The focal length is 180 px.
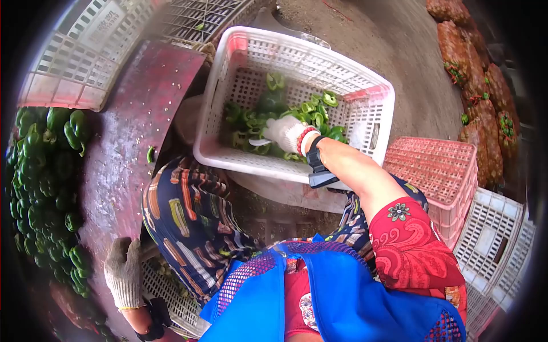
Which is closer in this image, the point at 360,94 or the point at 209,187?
the point at 209,187

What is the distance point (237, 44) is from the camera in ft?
1.220

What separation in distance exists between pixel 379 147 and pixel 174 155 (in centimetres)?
70.0

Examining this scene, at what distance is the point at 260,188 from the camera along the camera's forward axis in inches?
27.41

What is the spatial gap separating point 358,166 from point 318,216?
54.6cm

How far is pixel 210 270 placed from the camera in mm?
272

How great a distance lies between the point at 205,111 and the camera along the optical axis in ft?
1.167

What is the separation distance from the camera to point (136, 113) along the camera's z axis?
0.269 metres

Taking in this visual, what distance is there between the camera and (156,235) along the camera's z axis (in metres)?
0.225

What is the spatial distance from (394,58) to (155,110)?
1157mm

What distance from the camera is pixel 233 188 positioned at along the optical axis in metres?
0.696

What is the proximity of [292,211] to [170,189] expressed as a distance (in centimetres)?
58.3

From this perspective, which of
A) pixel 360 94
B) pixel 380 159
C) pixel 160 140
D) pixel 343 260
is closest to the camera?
pixel 343 260

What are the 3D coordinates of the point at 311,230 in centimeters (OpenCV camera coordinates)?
(18.3, 24.1, 80.0)

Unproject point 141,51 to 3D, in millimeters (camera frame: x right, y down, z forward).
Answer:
(-305, -299, 234)

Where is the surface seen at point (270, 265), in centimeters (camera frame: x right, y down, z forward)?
(-0.4, 12.1, 23.0)

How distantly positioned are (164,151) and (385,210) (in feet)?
2.325

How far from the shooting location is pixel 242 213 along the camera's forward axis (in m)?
0.720

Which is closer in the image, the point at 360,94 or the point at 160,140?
the point at 160,140

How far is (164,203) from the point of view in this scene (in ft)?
0.723

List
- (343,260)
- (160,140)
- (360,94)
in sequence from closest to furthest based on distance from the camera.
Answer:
(343,260)
(160,140)
(360,94)

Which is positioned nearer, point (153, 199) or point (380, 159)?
point (153, 199)

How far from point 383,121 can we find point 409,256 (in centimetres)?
44.2
